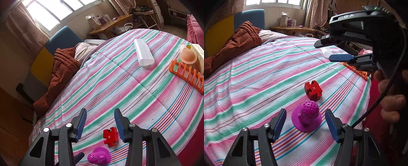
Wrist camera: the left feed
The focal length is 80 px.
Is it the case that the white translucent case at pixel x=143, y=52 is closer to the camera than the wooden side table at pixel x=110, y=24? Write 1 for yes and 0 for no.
1
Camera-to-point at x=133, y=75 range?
Around 22.4 cm.
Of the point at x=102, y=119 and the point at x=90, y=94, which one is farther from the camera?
The point at x=90, y=94.
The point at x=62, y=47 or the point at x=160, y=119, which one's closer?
The point at x=160, y=119.
